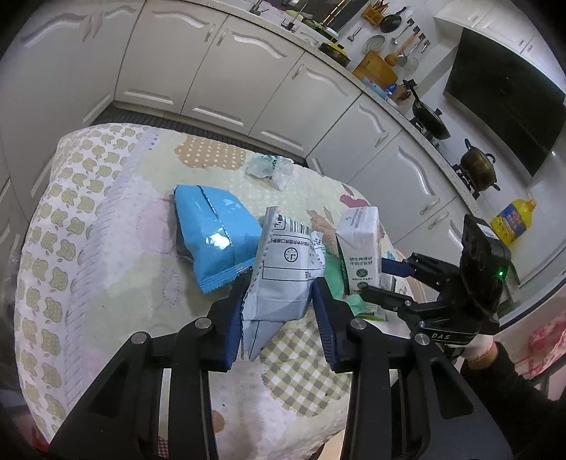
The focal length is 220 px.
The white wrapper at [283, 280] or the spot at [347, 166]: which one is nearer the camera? The white wrapper at [283, 280], it seems.
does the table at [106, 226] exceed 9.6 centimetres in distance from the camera Yes
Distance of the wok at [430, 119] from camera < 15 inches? No
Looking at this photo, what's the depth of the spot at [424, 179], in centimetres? It's 77.2 centimetres away.
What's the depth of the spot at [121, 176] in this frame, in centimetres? The depth is 18.7 centimetres.
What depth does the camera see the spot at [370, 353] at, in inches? About 2.4 inches from the camera.
